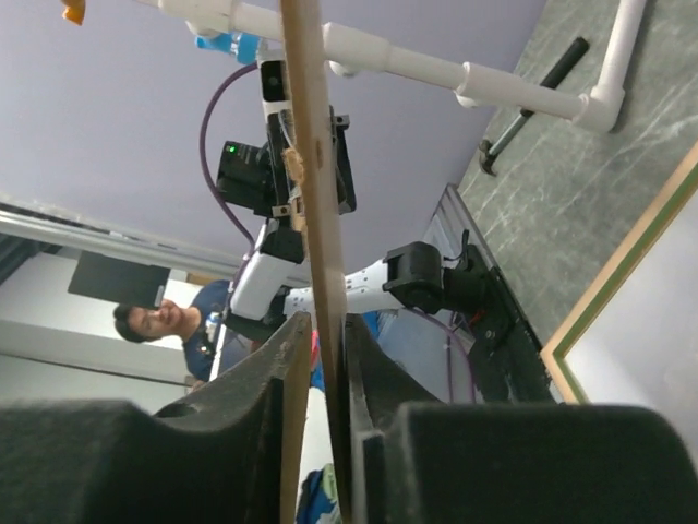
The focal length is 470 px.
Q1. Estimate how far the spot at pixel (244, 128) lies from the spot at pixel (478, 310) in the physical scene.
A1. 52.8 centimeters

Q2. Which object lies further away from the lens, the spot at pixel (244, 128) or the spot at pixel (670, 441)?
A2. the spot at pixel (244, 128)

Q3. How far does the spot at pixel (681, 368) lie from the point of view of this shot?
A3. 38.3 centimeters

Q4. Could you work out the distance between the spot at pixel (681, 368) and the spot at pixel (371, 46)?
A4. 38.6 centimeters

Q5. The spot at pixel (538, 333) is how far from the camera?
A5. 57.3 centimeters

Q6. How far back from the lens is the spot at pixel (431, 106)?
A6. 83.9 centimeters

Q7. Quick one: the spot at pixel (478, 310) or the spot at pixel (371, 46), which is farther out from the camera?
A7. the spot at pixel (478, 310)

